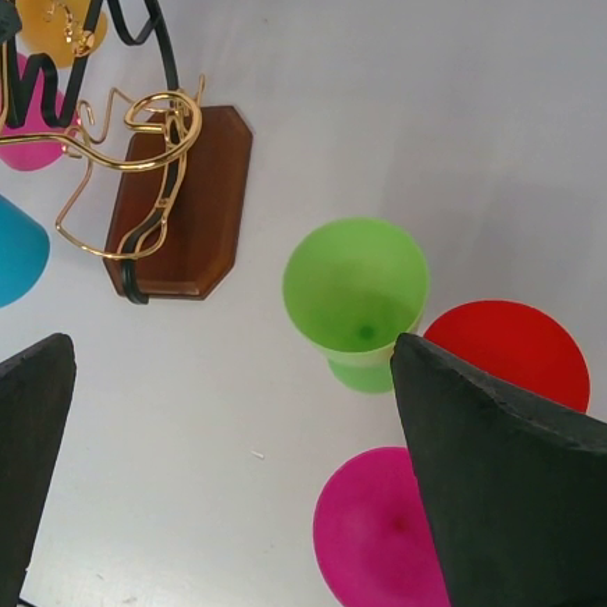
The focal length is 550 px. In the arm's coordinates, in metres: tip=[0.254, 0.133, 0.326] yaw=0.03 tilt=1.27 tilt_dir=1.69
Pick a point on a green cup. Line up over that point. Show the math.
Green cup: pixel (355, 277)
Spot straight below the gripper: (345, 437)
Error right in the image ≈ 0.025 m
Error up in the image ≈ 0.094 m
Image right, in the arm's axes = (cos(yaw), sin(yaw)) = (cos(0.03), sin(0.03)) = (1.000, 0.030)
Image up, in the arm's axes = (-sin(yaw), cos(yaw)) = (-0.030, 1.000)
Move = error right · image right + error up · image up = 0.025 · (1.000, 0.030) + 0.094 · (-0.030, 1.000) = (0.022, 0.095) m
New position = tip + move = (0.254, 0.133) + (0.022, 0.095) = (0.276, 0.228) m
Distance to move = √(0.022² + 0.095²) = 0.098 m
Lined up already (within 0.02 m)? 0.098 ≥ 0.02, so no
